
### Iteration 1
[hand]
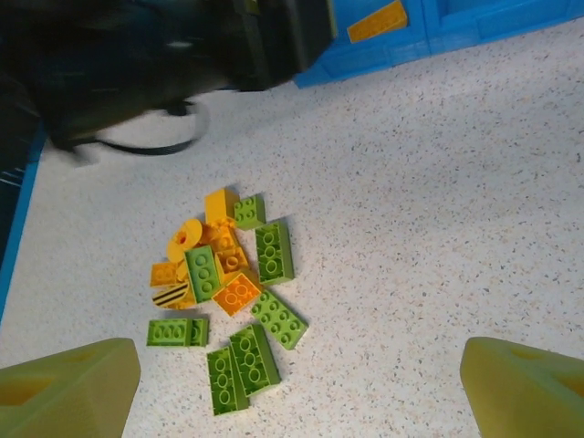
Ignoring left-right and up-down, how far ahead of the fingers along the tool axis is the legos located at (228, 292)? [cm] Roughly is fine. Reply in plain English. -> About 25cm along the axis.
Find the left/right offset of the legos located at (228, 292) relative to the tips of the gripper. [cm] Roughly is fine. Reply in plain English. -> 7cm left or so.

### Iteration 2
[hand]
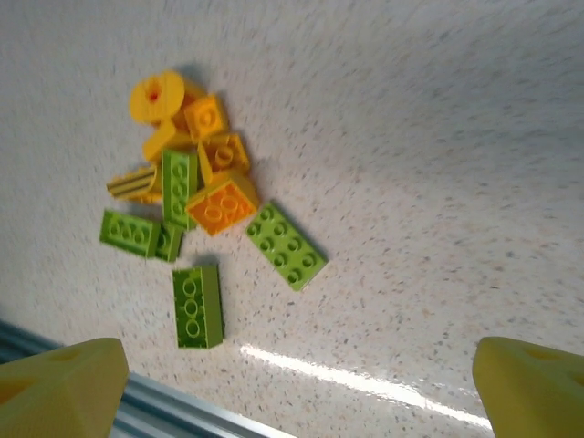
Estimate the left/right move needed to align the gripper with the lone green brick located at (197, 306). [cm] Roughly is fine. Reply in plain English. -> Roughly 8cm left.
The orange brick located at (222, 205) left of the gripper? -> Yep
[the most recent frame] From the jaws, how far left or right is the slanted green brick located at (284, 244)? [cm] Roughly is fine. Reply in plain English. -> Looks like 1cm left.

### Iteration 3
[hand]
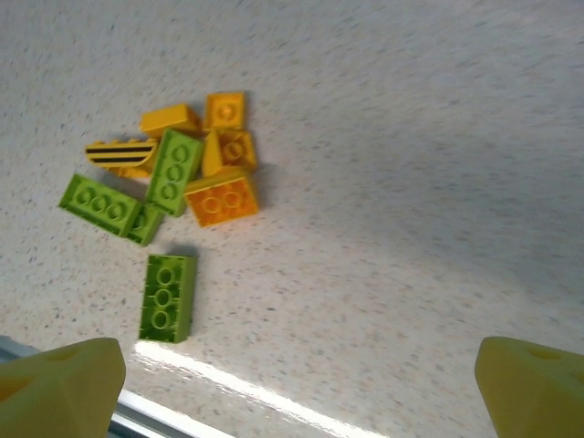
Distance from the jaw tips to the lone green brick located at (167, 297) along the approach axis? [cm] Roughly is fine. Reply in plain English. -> About 15cm, forward only.
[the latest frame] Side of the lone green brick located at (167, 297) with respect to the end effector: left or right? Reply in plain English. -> Left, I think.
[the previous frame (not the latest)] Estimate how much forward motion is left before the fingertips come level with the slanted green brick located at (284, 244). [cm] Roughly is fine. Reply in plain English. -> The slanted green brick located at (284, 244): 16cm.
